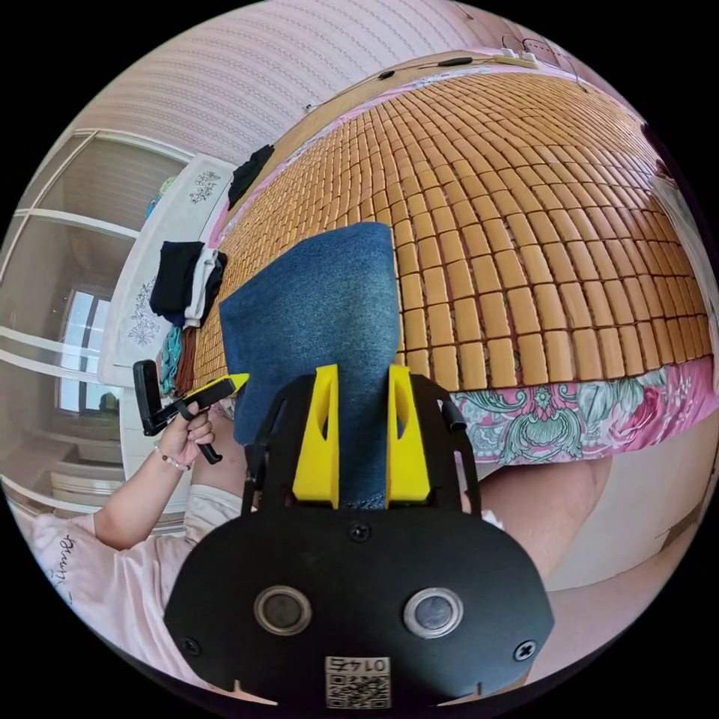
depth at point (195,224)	98.2 cm
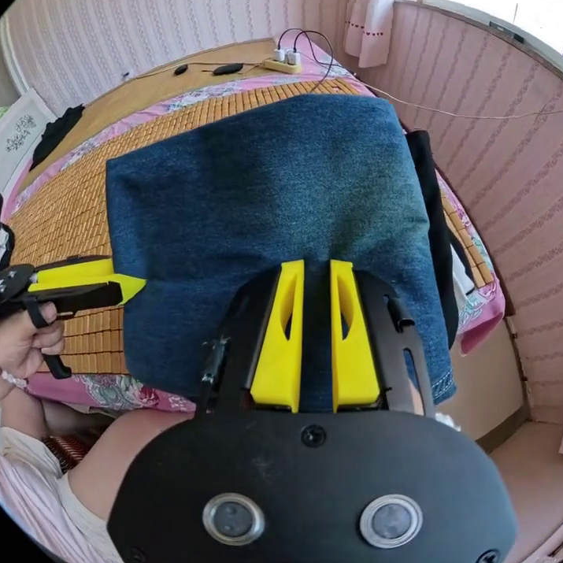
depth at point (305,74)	58.1 cm
